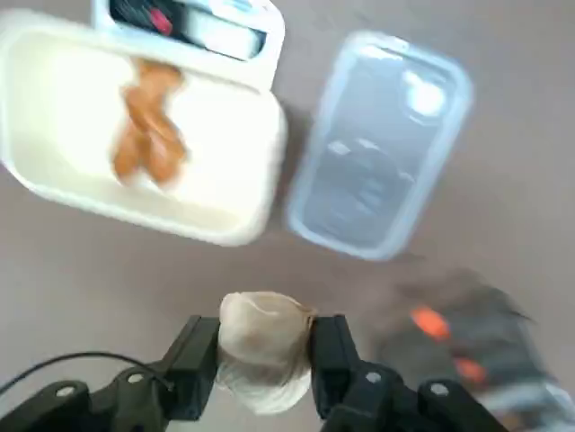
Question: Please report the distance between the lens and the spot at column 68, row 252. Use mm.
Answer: Depth: 390 mm.

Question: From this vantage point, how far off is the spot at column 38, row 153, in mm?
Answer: It's 275 mm away.

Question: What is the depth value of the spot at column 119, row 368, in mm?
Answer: The spot at column 119, row 368 sits about 448 mm away.

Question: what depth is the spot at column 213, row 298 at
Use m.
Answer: 0.393 m.

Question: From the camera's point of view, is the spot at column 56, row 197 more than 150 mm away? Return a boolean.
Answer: True

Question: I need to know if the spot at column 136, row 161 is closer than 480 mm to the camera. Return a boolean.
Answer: True

